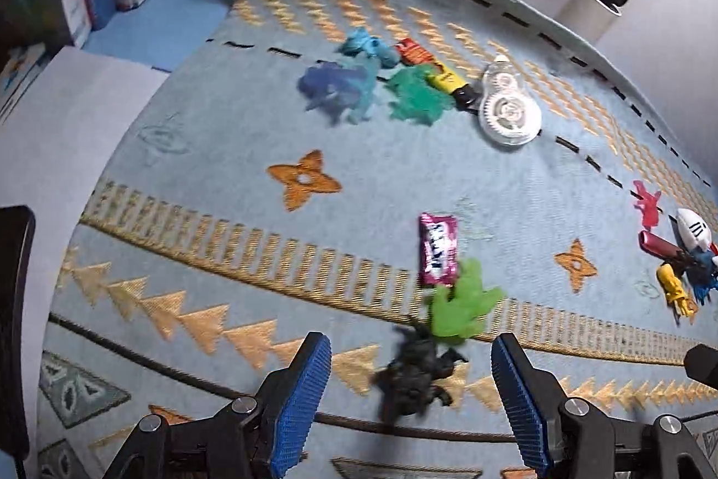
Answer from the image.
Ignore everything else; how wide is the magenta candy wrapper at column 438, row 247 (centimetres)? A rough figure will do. Approx. 2 centimetres
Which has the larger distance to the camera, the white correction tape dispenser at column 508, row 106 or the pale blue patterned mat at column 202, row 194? The white correction tape dispenser
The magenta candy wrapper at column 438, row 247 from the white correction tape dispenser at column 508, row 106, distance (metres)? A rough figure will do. Approx. 0.13 metres
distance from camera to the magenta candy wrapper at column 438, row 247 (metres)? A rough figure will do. Approx. 0.19 metres
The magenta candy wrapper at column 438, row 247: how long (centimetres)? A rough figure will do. Approx. 4 centimetres
